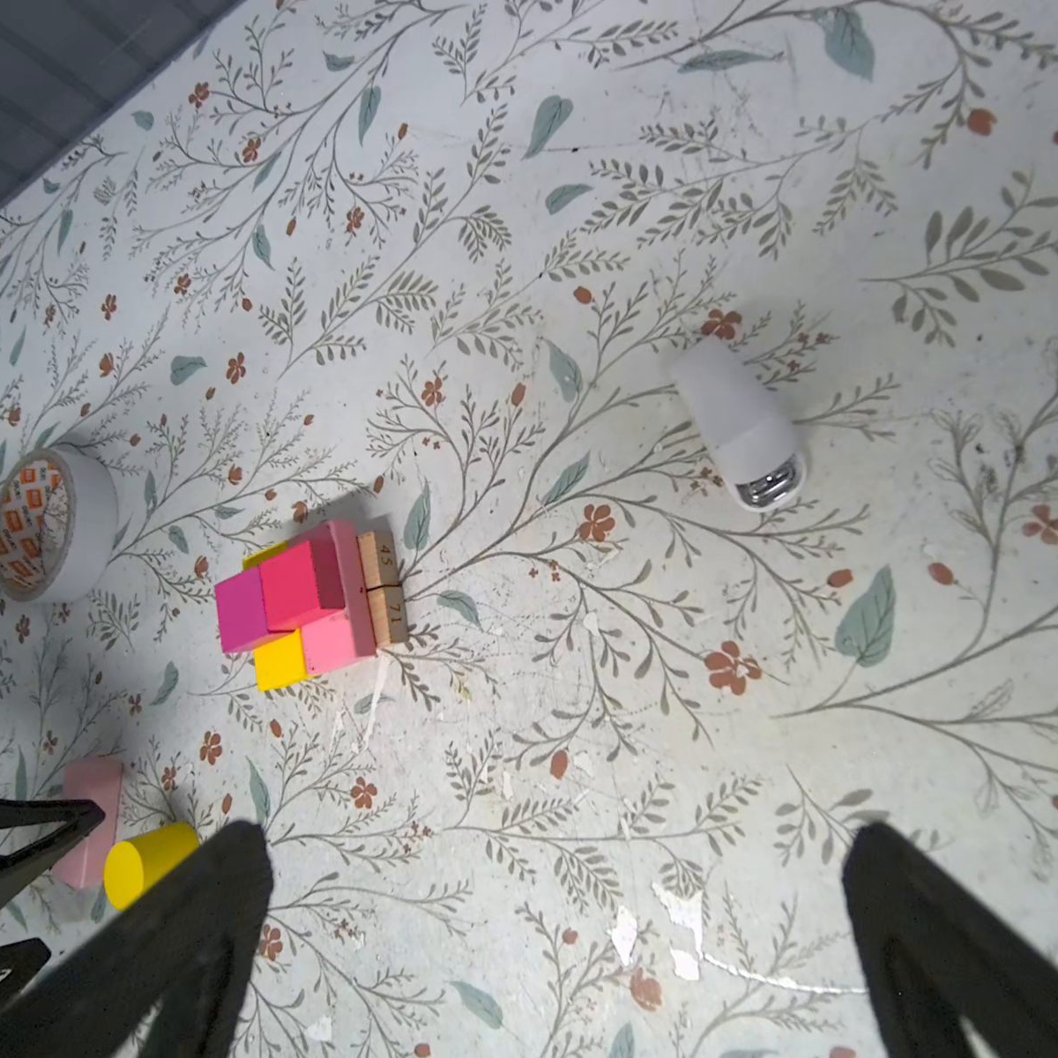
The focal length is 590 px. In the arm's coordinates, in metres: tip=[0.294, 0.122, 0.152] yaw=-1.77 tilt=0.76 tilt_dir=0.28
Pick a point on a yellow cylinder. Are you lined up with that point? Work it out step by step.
Yellow cylinder: at (139, 861)
Spot straight below the gripper: (706, 726)
Gap right in the image ≈ -0.272 m
Gap up in the image ≈ -0.069 m
Image right, in the arm's axes = (cos(yaw), sin(yaw)) = (cos(-1.77), sin(-1.77)) = (-0.198, -0.980)
Image up, in the arm's axes = (-sin(yaw), cos(yaw)) = (0.980, -0.198)
Move = gap right * image right + gap up * image up = -0.272 * (-0.198, -0.980) + (-0.069) * (0.980, -0.198) = (-0.014, 0.280) m
New position = tip + move = (0.294, 0.122) + (-0.014, 0.280) = (0.280, 0.402) m
Distance to move = sqrt((-0.014)^2 + 0.280^2) = 0.280 m
Lined up (within 0.02 m)? 0.280 >= 0.02, so no
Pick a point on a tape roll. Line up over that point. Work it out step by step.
Tape roll: at (69, 531)
Spot straight below the gripper: (706, 726)
Gap right in the image ≈ -0.365 m
Gap up in the image ≈ 0.091 m
Image right, in the arm's axes = (cos(yaw), sin(yaw)) = (cos(-1.77), sin(-1.77)) = (-0.198, -0.980)
Image up, in the arm's axes = (-sin(yaw), cos(yaw)) = (0.980, -0.198)
Move = gap right * image right + gap up * image up = -0.365 * (-0.198, -0.980) + 0.091 * (0.980, -0.198) = (0.161, 0.340) m
New position = tip + move = (0.294, 0.122) + (0.161, 0.340) = (0.455, 0.462) m
Distance to move = sqrt(0.161^2 + 0.340^2) = 0.376 m
Lined up before the move (within 0.02 m)? 0.376 >= 0.02, so no
